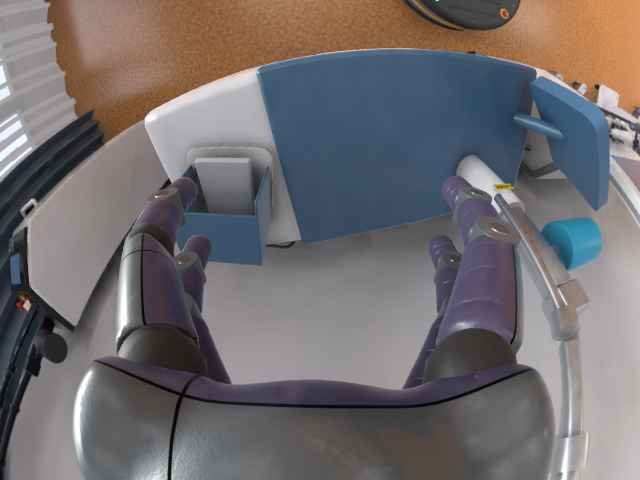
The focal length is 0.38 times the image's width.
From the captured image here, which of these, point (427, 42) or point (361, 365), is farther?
point (427, 42)

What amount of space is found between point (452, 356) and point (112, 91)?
1719 mm

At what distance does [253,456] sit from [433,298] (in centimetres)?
52.7

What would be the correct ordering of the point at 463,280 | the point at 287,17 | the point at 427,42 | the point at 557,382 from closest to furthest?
the point at 463,280
the point at 557,382
the point at 287,17
the point at 427,42

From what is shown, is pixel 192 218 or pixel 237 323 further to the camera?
pixel 237 323

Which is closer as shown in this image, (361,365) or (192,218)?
(192,218)

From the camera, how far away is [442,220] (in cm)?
63.4

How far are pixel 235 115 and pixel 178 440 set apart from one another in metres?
0.384

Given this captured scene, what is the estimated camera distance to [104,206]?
2.047 ft

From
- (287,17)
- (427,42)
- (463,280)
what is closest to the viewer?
(463,280)

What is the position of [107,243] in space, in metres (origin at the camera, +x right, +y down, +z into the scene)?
(-0.744, 0.012, 0.631)

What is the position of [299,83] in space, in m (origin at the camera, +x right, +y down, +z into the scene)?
(-0.029, -0.219, 0.294)

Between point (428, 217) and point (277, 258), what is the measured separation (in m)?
0.385

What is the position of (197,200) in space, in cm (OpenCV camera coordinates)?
(-22.4, -7.2, 40.5)

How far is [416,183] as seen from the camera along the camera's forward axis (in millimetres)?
435

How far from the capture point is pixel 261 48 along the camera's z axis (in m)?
0.864

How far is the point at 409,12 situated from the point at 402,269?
114.8cm

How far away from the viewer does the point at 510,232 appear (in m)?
0.075

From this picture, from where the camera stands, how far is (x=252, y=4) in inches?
27.60

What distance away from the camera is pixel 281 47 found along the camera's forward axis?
2.849ft

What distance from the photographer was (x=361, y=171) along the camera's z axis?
1.332 ft

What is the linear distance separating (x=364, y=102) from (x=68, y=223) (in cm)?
86.1

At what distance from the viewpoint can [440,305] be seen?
11.5 centimetres
